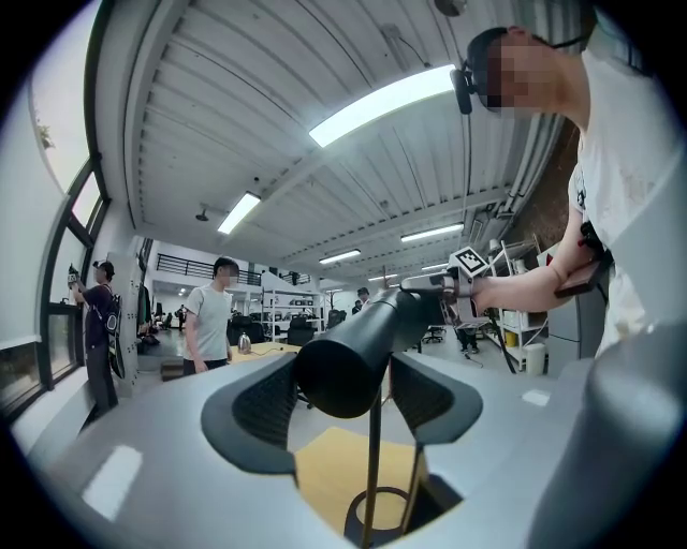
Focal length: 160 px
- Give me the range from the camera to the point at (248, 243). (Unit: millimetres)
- 3593 millimetres
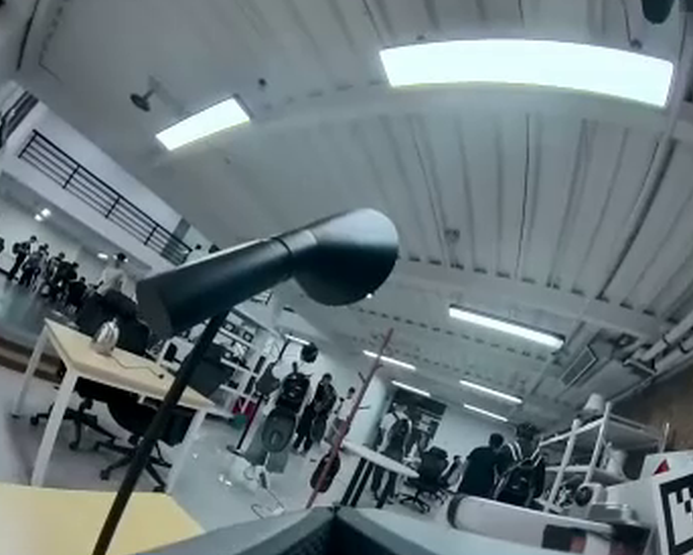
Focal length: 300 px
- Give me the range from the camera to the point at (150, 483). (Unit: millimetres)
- 1581 millimetres
